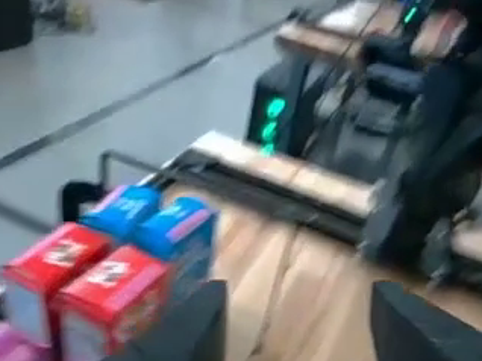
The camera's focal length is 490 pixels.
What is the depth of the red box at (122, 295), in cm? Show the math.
Real size ~ 9.2 cm
Endpoints: (64, 337), (167, 264)
Apparent size = sqrt((167 - 64)**2 + (337 - 264)**2) = 126 px
Distance from the camera = focal length * real size / apparent size = 490 * 9.2 / 126 = 35.8 cm
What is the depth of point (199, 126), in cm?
278.6
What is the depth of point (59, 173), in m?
2.219
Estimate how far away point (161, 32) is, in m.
4.036
